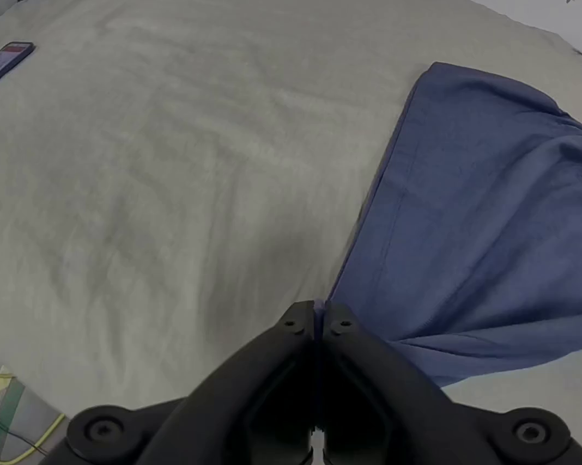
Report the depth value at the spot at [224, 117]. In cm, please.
25.1 cm.

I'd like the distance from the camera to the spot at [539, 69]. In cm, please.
41.8 cm.

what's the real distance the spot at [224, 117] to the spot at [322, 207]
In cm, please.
11.9 cm.

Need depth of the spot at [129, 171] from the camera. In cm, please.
21.3 cm.

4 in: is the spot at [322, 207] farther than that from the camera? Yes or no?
Yes.

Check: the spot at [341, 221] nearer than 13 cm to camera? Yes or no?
No.

